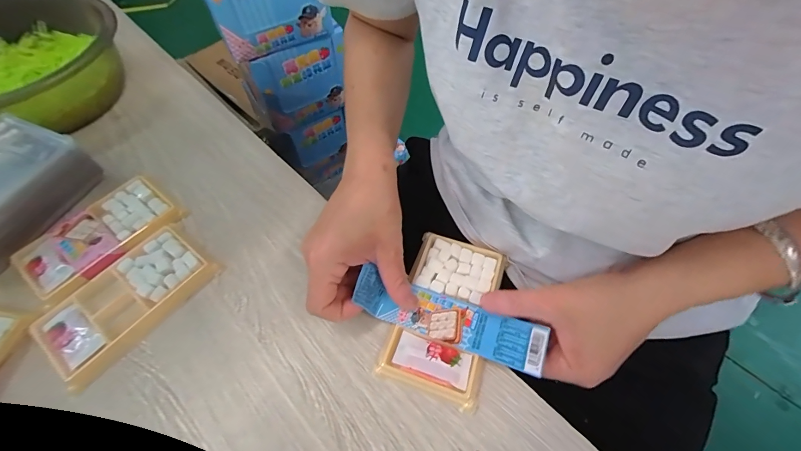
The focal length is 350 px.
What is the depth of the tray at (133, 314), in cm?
30.2
